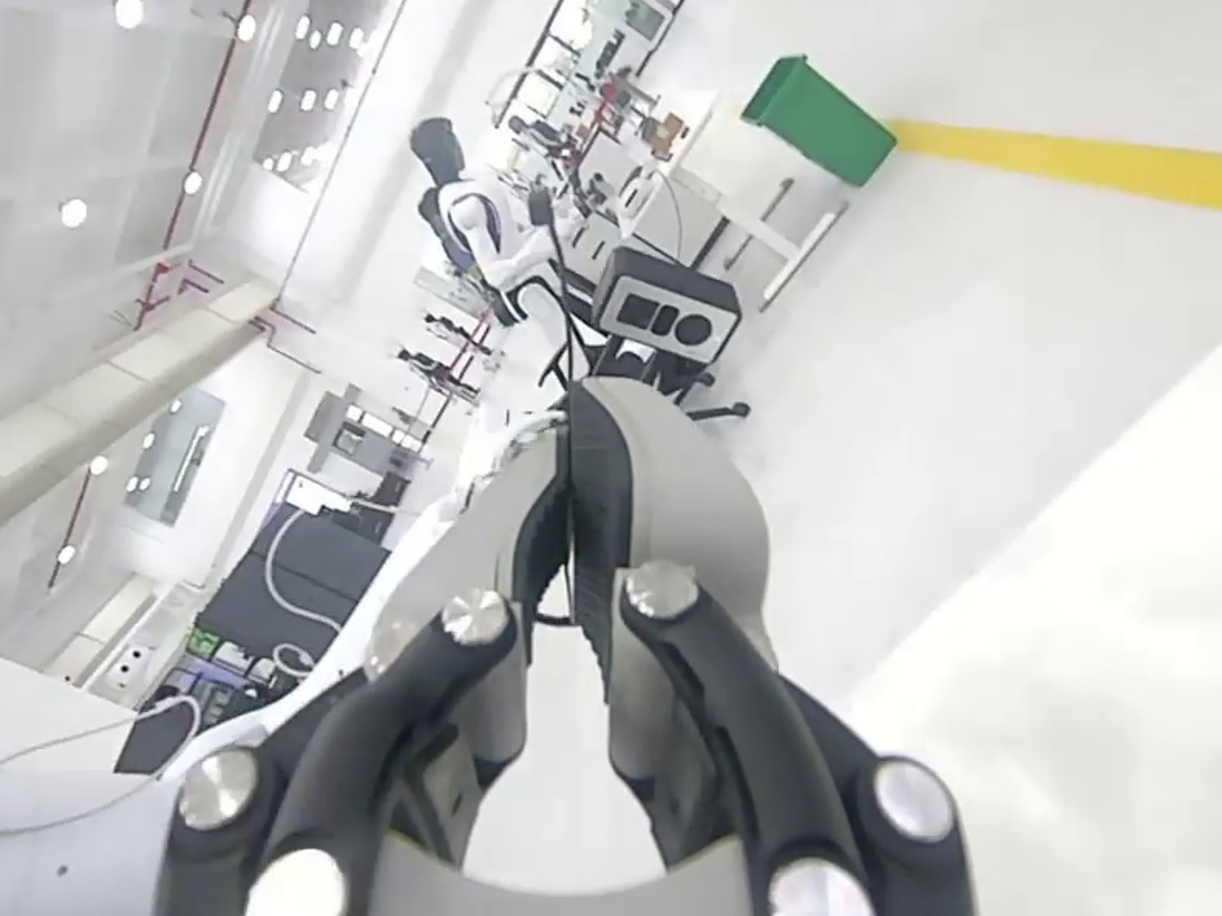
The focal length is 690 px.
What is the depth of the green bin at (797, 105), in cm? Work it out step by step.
Physical size ≈ 49.2 cm
Edges: (764, 82), (882, 161)
Size in the image = √((882 - 764)² + (161 - 82)²) = 142 px
Distance from the camera = focal length × physical size / size in the image = 690 × 49.2 / 142 = 239.1 cm
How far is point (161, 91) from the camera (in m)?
6.467
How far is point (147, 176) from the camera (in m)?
6.942
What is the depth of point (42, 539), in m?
6.844
